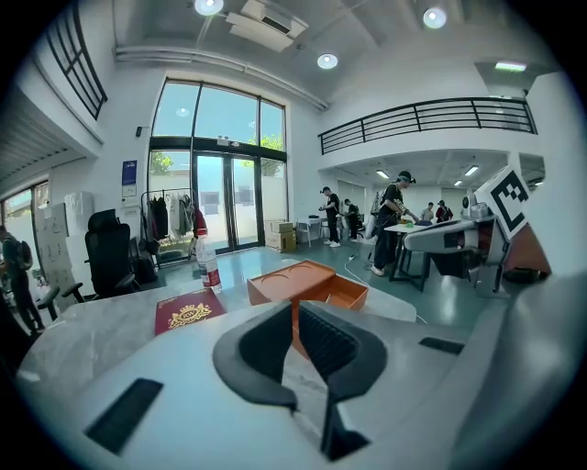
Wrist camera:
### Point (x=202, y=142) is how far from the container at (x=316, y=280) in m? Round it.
Around 3.6 m.

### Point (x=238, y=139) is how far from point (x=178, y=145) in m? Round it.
Around 1.5 m.

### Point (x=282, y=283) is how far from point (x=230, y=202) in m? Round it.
Around 3.2 m.

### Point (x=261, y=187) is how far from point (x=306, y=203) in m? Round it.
Around 1.5 m.

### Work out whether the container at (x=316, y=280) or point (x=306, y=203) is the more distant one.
Point (x=306, y=203).

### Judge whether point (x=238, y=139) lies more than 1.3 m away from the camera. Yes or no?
Yes.

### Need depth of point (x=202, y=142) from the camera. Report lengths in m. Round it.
Around 2.4 m.

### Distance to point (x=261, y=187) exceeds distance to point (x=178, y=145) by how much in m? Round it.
Around 1.5 m.

